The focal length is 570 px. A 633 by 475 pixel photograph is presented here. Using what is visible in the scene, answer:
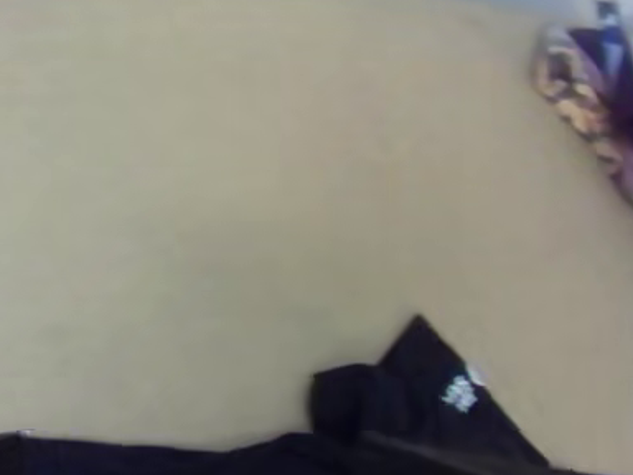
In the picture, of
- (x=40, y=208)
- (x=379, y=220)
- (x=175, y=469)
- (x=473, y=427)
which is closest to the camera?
(x=175, y=469)

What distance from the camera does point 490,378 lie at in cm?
39.6

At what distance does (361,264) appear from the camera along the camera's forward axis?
0.392 metres

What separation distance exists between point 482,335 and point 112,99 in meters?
0.316

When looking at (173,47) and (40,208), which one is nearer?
(40,208)

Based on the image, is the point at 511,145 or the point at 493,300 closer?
the point at 493,300

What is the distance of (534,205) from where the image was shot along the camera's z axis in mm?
502

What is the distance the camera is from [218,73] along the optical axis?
0.422 metres

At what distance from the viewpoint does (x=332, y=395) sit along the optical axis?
1.105 ft

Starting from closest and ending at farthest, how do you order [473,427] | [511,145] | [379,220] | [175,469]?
[175,469] → [473,427] → [379,220] → [511,145]

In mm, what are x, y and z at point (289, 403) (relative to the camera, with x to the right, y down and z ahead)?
(-14, 98, 328)

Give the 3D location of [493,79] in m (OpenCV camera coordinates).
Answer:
(0.192, -0.167, 0.569)

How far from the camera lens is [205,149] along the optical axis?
0.385 meters

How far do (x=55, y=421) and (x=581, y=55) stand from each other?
616mm

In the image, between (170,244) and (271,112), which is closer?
(170,244)

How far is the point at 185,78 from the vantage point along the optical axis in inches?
16.08

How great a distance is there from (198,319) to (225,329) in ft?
0.055

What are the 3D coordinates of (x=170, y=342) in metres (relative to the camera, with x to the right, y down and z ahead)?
(-0.083, 0.060, 0.315)

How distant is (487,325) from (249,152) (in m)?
0.216

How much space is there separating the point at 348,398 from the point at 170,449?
11.3cm

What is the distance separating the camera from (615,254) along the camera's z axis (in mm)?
529

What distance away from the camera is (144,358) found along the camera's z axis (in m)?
0.305

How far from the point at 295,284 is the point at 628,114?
393 millimetres
